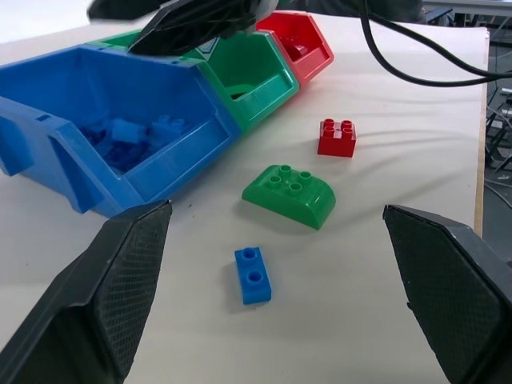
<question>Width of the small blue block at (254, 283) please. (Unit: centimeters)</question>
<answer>about 1.6 cm</answer>
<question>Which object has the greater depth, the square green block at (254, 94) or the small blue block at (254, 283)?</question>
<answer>the square green block</answer>
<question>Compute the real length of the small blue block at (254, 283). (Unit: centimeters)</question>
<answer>about 3.3 cm</answer>
